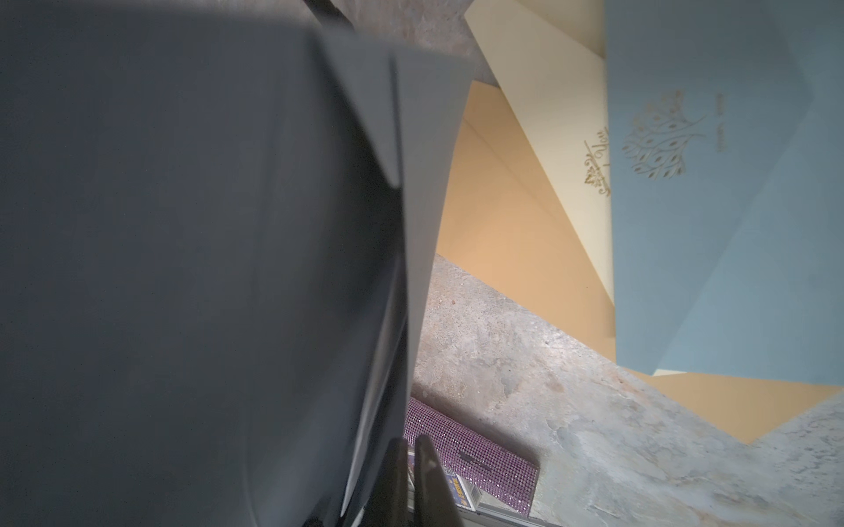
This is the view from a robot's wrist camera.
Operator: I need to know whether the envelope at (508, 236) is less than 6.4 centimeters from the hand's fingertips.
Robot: no
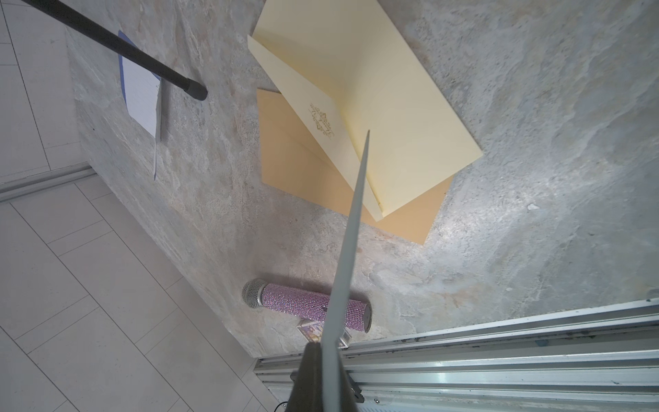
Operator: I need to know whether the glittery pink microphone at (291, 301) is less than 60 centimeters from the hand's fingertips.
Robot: yes
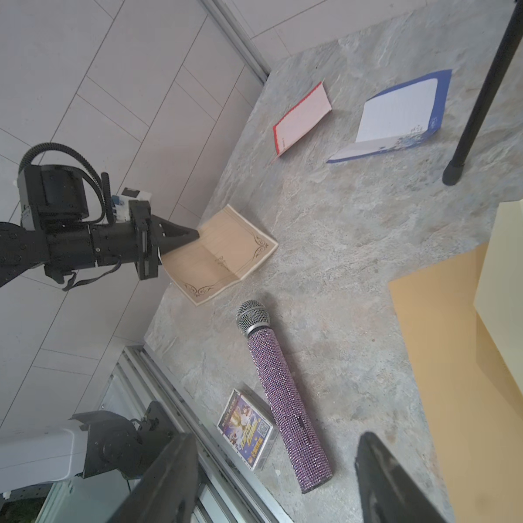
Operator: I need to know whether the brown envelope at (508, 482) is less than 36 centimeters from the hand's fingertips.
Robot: yes
